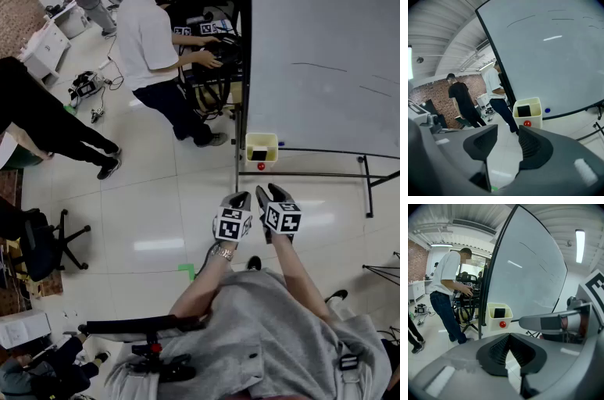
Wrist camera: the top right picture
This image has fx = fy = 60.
From the camera's viewpoint, the farther of point column 483, row 56 and the whiteboard box @ column 535, row 116 is point column 483, row 56.
Relative to the camera, point column 528, row 91 sits at a depth of 278 millimeters.
Looking through the camera, the red round knob @ column 527, row 123 is about 203 millimeters away.
Point column 545, row 79 is at a depth of 230 millimeters.
Looking through the camera, point column 501, row 55 is about 244 millimeters away.
The red round knob @ column 527, row 123 and the whiteboard box @ column 535, row 116 are 40 millimeters apart.
